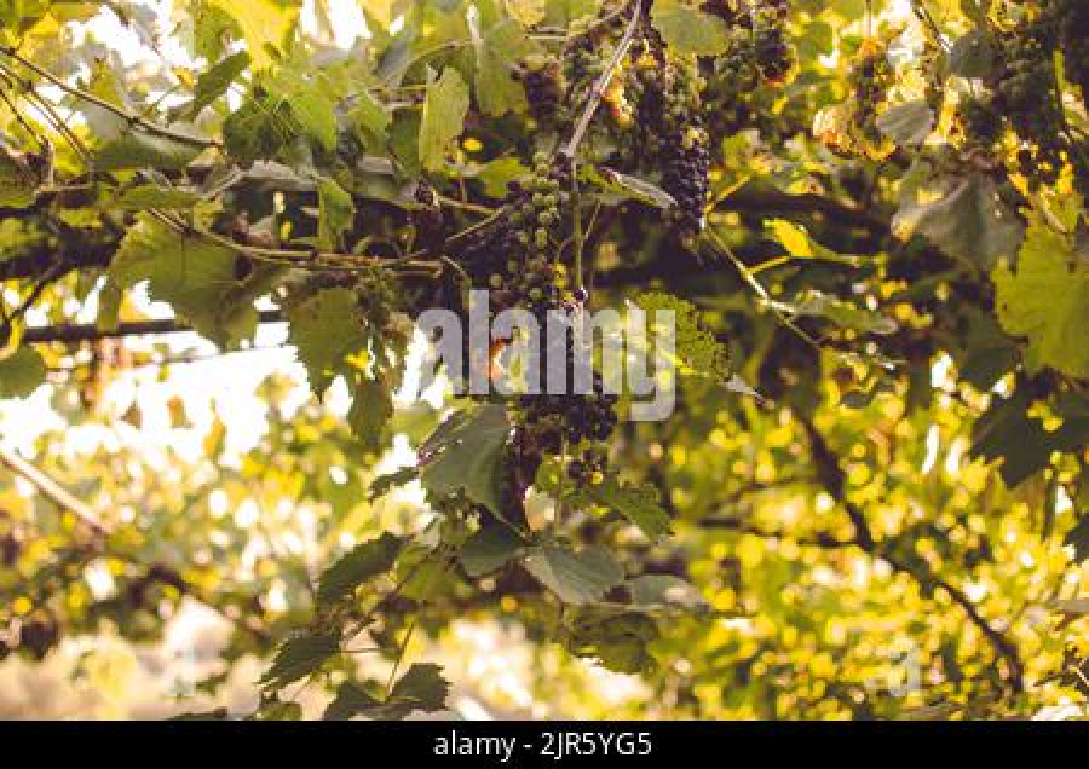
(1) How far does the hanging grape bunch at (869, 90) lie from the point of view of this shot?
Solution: 5.9ft
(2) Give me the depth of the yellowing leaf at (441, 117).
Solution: 5.4ft
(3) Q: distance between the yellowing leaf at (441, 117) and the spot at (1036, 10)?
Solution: 1.6ft
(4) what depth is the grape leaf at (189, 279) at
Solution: 5.9ft
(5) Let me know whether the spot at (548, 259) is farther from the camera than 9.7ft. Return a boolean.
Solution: False
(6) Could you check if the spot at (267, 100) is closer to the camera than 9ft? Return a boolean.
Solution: True
